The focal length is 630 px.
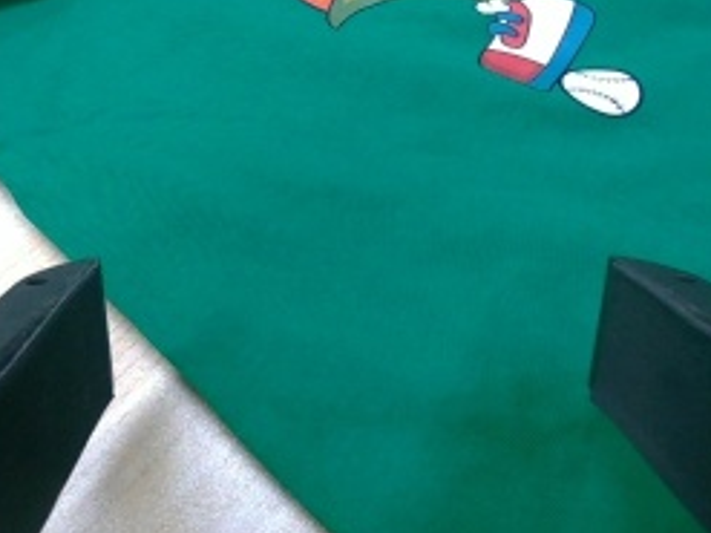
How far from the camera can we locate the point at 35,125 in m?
0.14

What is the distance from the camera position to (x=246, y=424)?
4.36 inches

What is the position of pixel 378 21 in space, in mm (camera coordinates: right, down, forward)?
(6, -65, 165)

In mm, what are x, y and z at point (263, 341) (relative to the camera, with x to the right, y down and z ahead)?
(-16, 13, 106)

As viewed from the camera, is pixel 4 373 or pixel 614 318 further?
pixel 614 318

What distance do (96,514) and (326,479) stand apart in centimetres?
3.9

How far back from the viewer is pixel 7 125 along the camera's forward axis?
0.14m

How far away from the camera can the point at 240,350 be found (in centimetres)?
11.6

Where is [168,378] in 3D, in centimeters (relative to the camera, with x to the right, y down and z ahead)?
(-3.5, 2.1, 11.6)

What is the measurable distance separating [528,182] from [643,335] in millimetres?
61

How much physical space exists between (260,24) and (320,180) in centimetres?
5.7

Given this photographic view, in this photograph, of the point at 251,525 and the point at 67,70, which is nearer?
the point at 251,525

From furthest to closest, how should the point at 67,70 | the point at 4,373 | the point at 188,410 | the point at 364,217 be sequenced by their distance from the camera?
the point at 67,70 → the point at 364,217 → the point at 188,410 → the point at 4,373

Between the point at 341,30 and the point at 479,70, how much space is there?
0.04 metres

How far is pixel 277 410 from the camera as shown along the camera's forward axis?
11.2cm

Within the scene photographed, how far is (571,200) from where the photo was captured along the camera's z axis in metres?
0.14

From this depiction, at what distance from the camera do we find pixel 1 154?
0.14 metres

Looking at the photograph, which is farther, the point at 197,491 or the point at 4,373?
the point at 197,491

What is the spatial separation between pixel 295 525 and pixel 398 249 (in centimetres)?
5.4

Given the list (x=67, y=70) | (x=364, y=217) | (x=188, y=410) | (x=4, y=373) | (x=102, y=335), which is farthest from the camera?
(x=67, y=70)

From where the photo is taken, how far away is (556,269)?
0.11 m

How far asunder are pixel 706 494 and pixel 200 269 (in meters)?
0.08

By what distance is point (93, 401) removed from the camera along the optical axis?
0.09 metres
